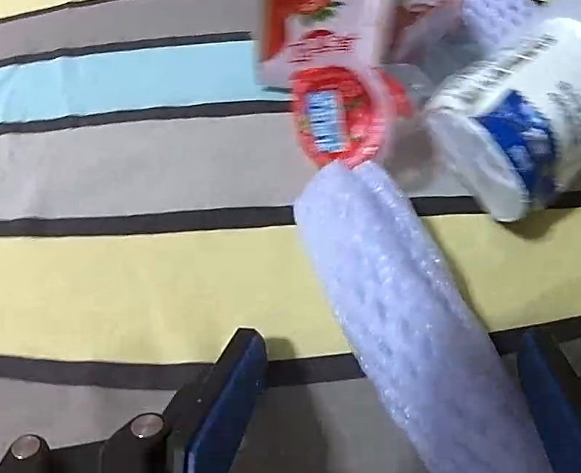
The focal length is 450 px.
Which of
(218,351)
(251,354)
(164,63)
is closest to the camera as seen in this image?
(251,354)

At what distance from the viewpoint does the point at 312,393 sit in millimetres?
120

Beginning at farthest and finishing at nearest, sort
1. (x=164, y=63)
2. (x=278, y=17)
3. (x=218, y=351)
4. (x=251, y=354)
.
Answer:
(x=164, y=63) → (x=278, y=17) → (x=218, y=351) → (x=251, y=354)

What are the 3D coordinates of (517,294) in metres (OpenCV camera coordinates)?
(0.072, 0.020, 0.132)

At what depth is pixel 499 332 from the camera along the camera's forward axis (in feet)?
0.41

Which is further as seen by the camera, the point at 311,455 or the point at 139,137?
the point at 139,137

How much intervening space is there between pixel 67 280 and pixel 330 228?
90 mm

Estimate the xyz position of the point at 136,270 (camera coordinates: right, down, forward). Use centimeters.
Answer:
(-5.0, 1.1, 14.0)

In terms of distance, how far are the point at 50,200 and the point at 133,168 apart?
0.04m

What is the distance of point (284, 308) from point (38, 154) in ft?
0.40

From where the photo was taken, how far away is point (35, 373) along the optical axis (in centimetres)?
12.2

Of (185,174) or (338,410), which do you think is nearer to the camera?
(338,410)

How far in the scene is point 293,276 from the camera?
138 millimetres

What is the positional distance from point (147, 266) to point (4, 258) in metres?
0.06

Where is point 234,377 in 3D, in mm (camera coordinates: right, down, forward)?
(-13, 31, 97)

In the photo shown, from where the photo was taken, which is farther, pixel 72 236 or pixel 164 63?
pixel 164 63

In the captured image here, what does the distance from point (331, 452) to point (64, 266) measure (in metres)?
0.10

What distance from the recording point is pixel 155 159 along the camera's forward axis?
16.2 cm

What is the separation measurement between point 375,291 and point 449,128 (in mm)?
57

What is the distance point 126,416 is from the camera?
11.7 centimetres

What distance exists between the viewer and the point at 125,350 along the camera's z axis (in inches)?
4.98

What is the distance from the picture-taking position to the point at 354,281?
10.8cm

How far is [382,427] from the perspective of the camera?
0.11 metres
